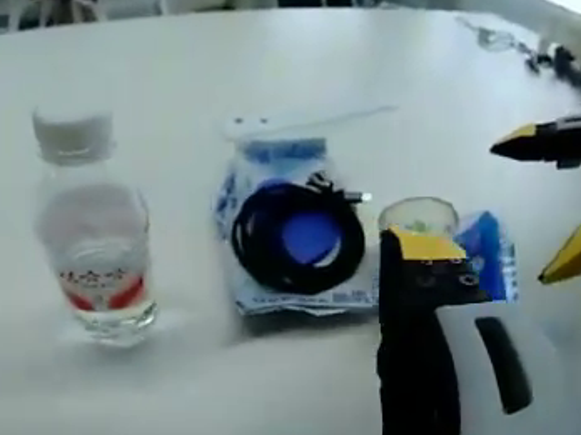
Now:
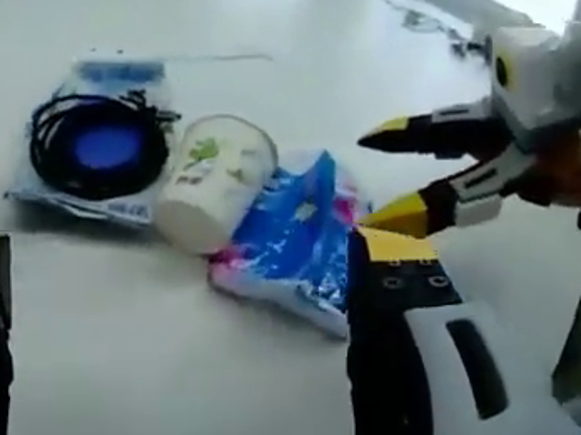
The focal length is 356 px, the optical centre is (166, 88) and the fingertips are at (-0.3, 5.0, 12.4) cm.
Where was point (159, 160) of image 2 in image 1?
[361, 242]
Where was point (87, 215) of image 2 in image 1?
[325, 313]
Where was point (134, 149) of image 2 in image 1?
[332, 233]
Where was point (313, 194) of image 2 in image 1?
[477, 249]
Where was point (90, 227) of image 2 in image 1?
[315, 319]
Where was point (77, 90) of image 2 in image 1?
[252, 176]
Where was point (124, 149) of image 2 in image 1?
[323, 235]
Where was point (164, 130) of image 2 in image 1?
[355, 212]
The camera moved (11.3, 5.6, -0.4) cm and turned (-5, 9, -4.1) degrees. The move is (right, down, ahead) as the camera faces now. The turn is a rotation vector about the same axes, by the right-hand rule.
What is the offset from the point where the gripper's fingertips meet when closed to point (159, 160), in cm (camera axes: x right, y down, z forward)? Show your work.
Match in image 1: (361, 242)
Lens distortion: too large to triangulate
Depth by eye ≈ 27.2 cm
Right of the camera = (x − centre x) × depth ÷ focal length = (159 − 166) × 27.2 ÷ 356 = -0.5 cm
Down from the camera = (y − centre y) × depth ÷ focal length = (160 − 88) × 27.2 ÷ 356 = 5.5 cm
From the fingertips = (right, down, depth) − fingertips = (-0.5, 5.5, 27.2) − (-0.3, 5.0, 12.4) = (-0.2, 0.5, 14.8) cm
Between the fingers? no
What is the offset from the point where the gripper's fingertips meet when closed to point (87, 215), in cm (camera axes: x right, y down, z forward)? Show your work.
Match in image 1: (325, 313)
Lens distortion: too large to triangulate
Depth by eye ≈ 21.2 cm
Right of the camera ≈ -5.0 cm
Down from the camera ≈ 8.1 cm
From the fingertips = (right, down, depth) − fingertips = (-5.0, 8.1, 21.2) − (-0.3, 5.0, 12.4) = (-4.7, 3.1, 8.8) cm
Between the fingers? no
